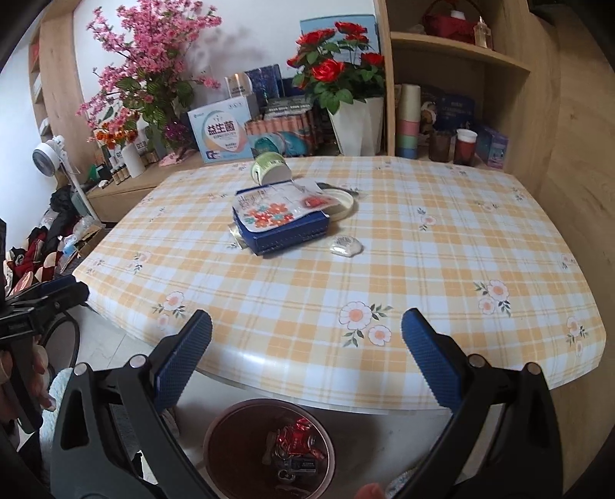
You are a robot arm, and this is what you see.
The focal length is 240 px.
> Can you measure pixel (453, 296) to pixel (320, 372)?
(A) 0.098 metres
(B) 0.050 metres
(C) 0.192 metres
C
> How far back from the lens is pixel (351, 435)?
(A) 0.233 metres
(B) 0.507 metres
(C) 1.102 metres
B
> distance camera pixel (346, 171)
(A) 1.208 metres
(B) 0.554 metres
B
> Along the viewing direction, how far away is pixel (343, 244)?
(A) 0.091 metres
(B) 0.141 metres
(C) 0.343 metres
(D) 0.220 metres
C
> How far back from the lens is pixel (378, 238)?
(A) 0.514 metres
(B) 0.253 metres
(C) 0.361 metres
C
